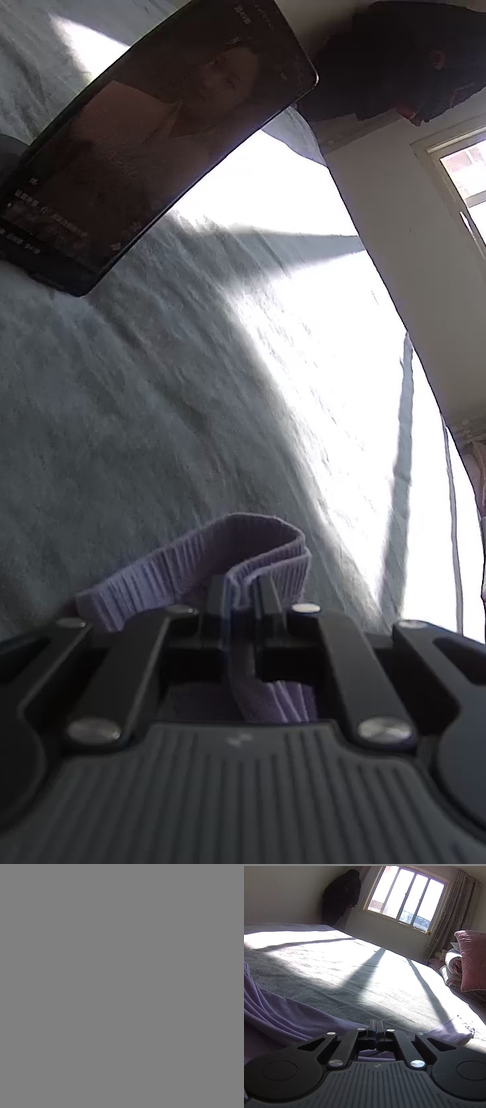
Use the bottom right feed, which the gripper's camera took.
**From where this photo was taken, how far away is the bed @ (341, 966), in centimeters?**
Around 49.4 cm

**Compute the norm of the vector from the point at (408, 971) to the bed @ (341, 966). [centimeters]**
Around 49.1 cm

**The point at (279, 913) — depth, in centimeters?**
Around 139.5 cm

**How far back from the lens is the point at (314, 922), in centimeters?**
Around 215.8 cm

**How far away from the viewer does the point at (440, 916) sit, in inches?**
Around 77.8 in

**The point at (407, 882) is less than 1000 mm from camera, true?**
Nope

